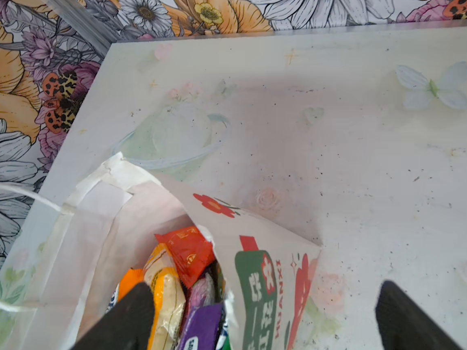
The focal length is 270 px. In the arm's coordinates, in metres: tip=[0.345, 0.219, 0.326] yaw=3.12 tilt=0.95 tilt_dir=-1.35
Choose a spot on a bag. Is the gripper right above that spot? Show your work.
Bag: pixel (92, 234)
Where the gripper would land: (334, 284)
Offset right in the picture ≈ -0.187 m
Offset up in the picture ≈ 0.041 m
Picture right, in the arm's axes = (cos(yaw), sin(yaw)) = (cos(3.12), sin(3.12)) = (-1.000, 0.022)
Picture up, in the arm's axes = (-sin(yaw), cos(yaw)) = (-0.022, -1.000)
Move = offset right * picture right + offset up * picture up = -0.187 * (-1.000, 0.022) + 0.041 * (-0.022, -1.000) = (0.186, -0.045) m
Target = tip + move = (0.345, 0.219) + (0.186, -0.045) = (0.531, 0.174) m
Distance to move = sqrt(0.186^2 + (-0.045)^2) = 0.191 m
Lined up (within 0.02 m)? 0.191 >= 0.02, so no
